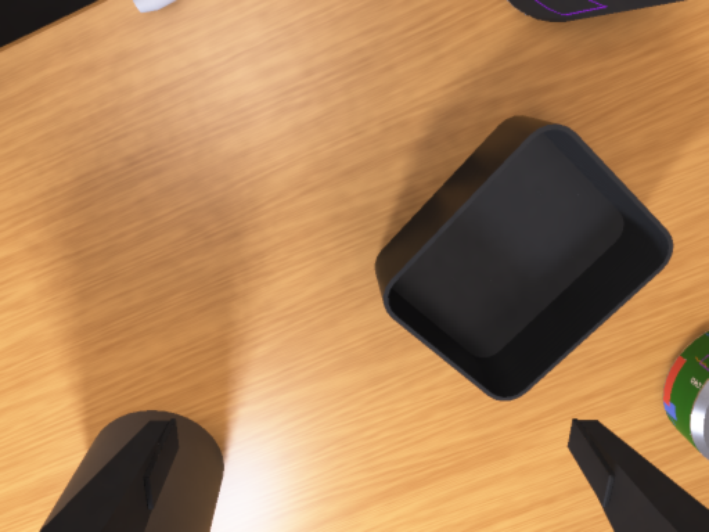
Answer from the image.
- the tray at (519,256)/the point at (349,477) closer to camera: The tray at (519,256)
- the point at (61,459)/the point at (392,22) closer to camera: The point at (392,22)
- the point at (687,473)/the point at (453,197) closer to camera: The point at (453,197)
- camera-to-point at (464,142) distance: 27.6 centimeters
- the point at (384,13) distance from lens: 25.4 centimeters
